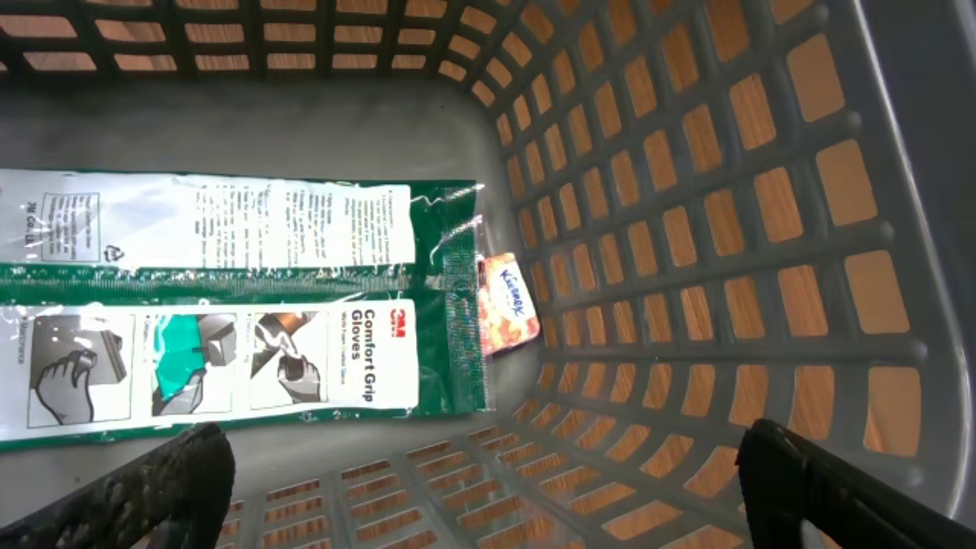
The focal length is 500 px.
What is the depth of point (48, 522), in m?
0.060
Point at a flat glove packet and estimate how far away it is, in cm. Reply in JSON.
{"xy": [214, 311], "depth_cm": 25.4}
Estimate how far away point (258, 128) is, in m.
0.281
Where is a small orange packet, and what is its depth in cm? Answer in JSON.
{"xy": [508, 302], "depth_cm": 29.6}
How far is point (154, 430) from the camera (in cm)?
23.8
